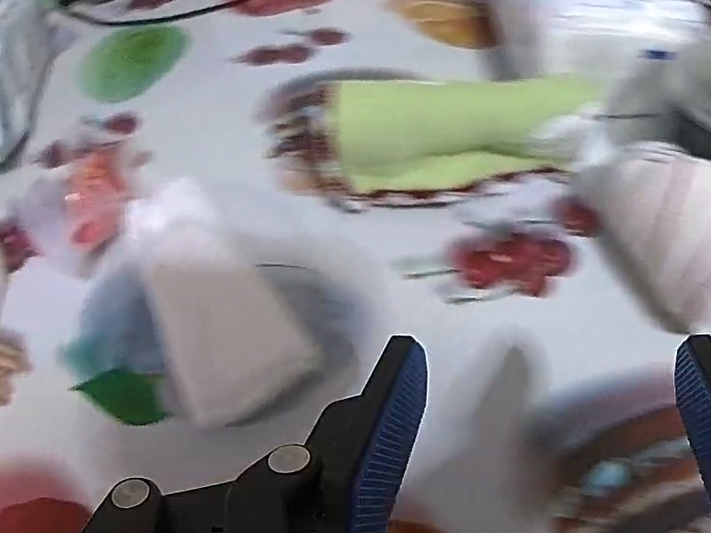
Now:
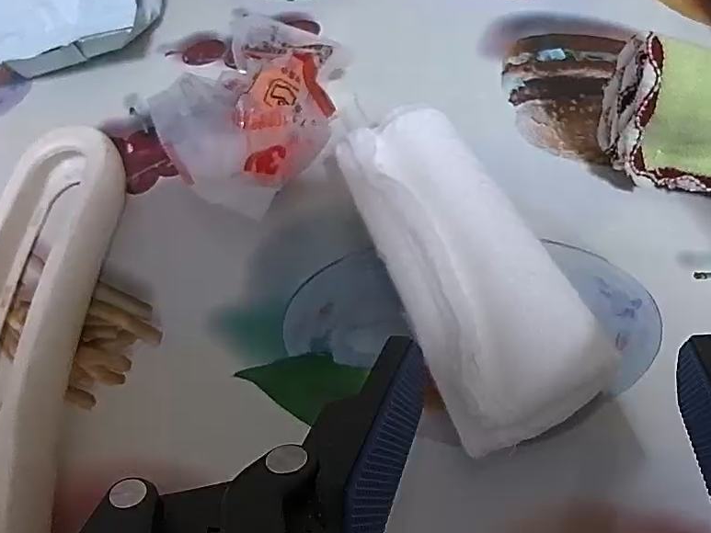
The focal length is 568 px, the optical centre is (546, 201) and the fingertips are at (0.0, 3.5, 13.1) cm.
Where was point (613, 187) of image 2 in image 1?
[341, 213]
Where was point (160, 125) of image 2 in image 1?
[25, 219]
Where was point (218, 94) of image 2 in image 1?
[57, 190]
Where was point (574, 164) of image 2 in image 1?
[312, 199]
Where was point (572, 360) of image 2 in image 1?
[261, 351]
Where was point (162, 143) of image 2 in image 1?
[27, 232]
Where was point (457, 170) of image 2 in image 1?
[196, 220]
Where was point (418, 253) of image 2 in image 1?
[163, 289]
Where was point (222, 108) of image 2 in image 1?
[58, 200]
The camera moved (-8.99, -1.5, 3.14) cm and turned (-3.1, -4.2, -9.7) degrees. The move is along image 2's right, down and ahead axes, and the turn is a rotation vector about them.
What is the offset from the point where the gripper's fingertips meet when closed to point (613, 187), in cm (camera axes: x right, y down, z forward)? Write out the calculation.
Same point in image 1: (341, 213)
Lens distortion: small
With the camera's turn undone = (341, 213) rotated by (3.1, 4.2, 9.7) degrees = (390, 152)
Parallax in x = 390 - 613 = -223 px
Pixels from centre = 390 - 546 = -156 px
Depth = (focal length × move right - pixels from centre × move ahead) / parallax = (568 × (-8.99) - (-156) × 3.14) / (-223) = (-5106.32 - (-489.84)) / (-223) = -4616.48 / (-223) = 20.7 cm
Right of the camera = (x - centre x) × depth / focal length = (613 - 546) × 20.7 / 568 = 2.4 cm
Down from the camera = (y - centre y) × depth / focal length = (187 - 201) × 20.7 / 568 = -0.5 cm
From the fingertips = (right, down, depth) - fingertips = (2.4, -0.5, 20.7) - (0.0, 3.5, 13.1) = (2.4, -4.0, 7.6) cm
Would closing now pinch that exact spot? no
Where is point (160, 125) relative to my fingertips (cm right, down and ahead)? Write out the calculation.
Same point in image 1: (25, 219)
Lens distortion: too large to triangulate
Estimated depth ≈ 15.6 cm
Right of the camera ≈ -12.9 cm
Down from the camera ≈ -2.5 cm
From the fingertips = (right, down, depth) - fingertips = (-12.9, -2.5, 15.6) - (0.0, 3.5, 13.1) = (-12.9, -6.0, 2.5) cm
Would closing now pinch that exact spot? no
